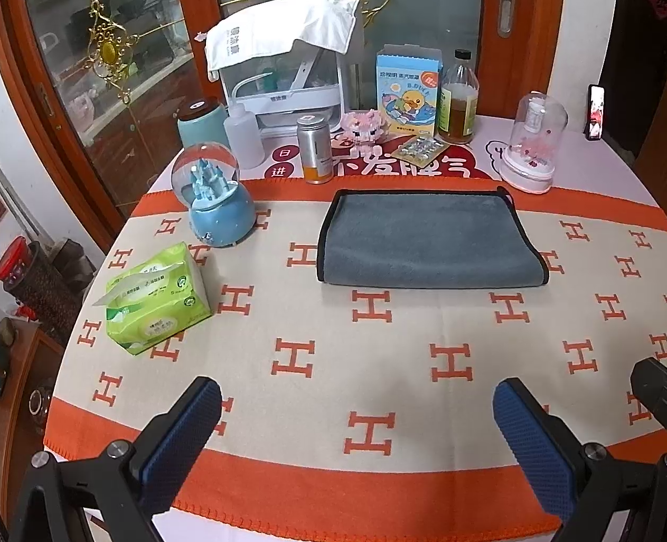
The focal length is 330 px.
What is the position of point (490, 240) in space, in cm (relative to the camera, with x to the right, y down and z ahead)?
(22.0, -4.6, 42.0)

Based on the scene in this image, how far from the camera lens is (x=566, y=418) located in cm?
26.4

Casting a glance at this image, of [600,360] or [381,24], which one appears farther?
[381,24]

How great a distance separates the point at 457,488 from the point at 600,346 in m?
0.260

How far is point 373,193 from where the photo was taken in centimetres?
50.3

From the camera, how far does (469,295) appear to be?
38.1 centimetres

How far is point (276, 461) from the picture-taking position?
0.284 metres

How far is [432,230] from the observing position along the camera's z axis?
1.459 ft

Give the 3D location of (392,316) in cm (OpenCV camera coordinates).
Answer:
(6.8, 5.3, 37.5)

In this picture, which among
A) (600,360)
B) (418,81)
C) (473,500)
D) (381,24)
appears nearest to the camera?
(473,500)

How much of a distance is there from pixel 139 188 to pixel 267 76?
81.7 centimetres

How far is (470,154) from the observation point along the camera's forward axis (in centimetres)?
58.0

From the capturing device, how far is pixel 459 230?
44.0cm

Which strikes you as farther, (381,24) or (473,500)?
(381,24)

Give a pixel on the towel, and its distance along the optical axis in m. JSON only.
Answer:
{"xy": [428, 242], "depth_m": 0.429}

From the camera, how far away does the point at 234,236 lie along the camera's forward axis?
0.463m

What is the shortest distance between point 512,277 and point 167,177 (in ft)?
2.293

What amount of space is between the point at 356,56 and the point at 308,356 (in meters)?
0.631
